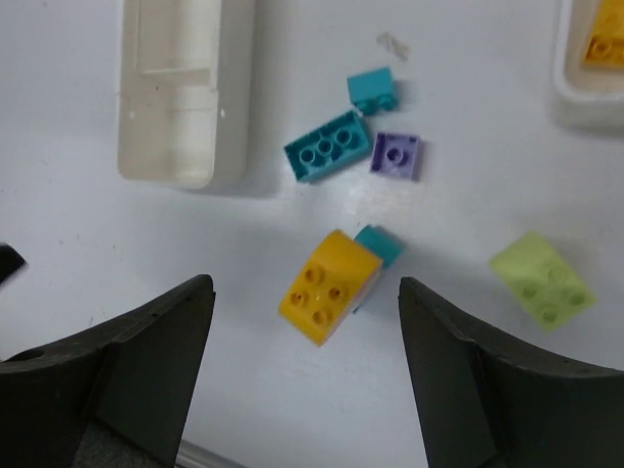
In this photo, does the spot at pixel (414, 372) lie less than 200 millimeters from the point the shot was taken from? yep
camera to the spot at pixel (589, 358) longer than camera to the spot at pixel (92, 239)? nope
Estimate the distance from the camera to the spot at pixel (402, 450). Measure in mm. Just the number. 318
